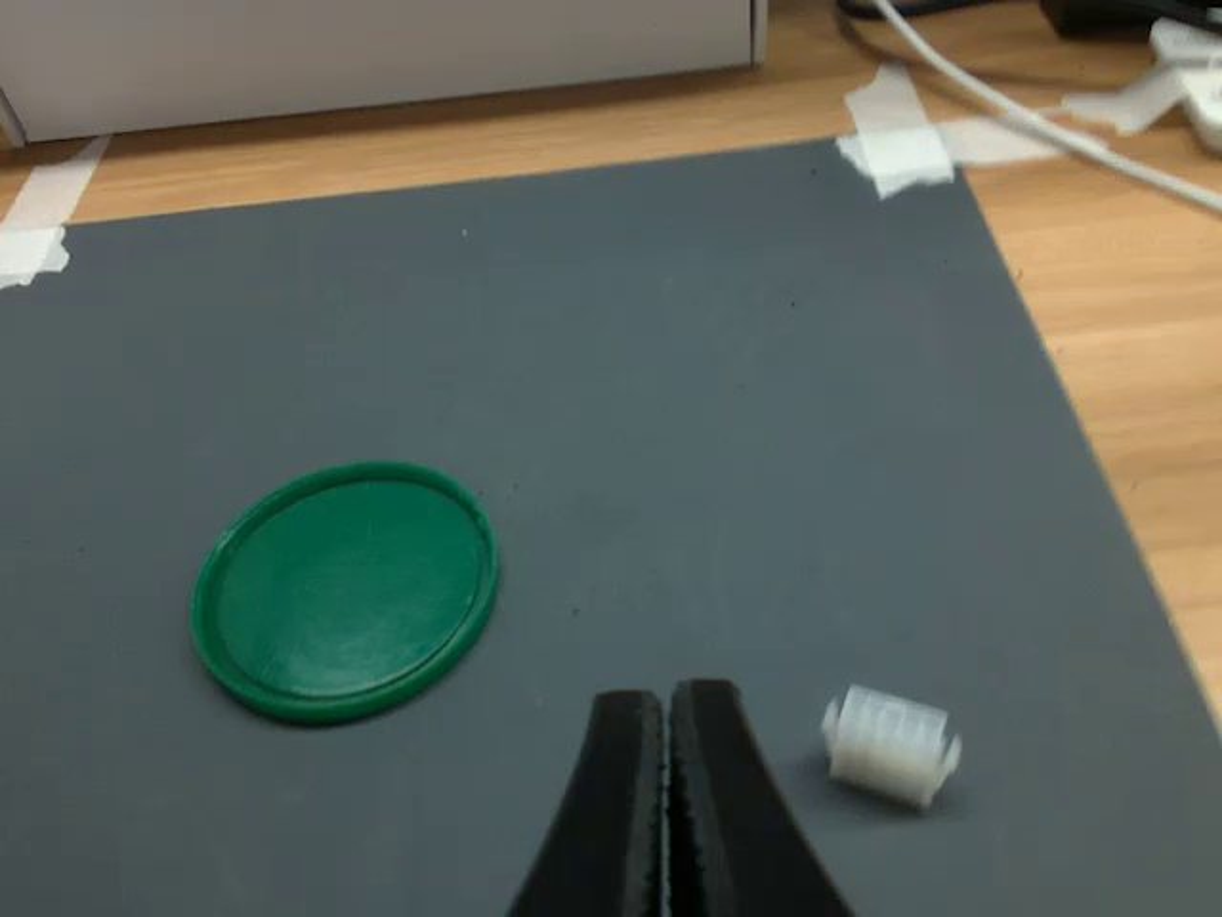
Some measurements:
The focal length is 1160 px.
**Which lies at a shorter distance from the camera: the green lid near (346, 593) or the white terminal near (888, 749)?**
white terminal

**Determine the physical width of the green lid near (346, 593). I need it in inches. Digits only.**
3.3

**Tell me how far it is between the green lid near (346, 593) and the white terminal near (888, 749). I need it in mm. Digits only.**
152

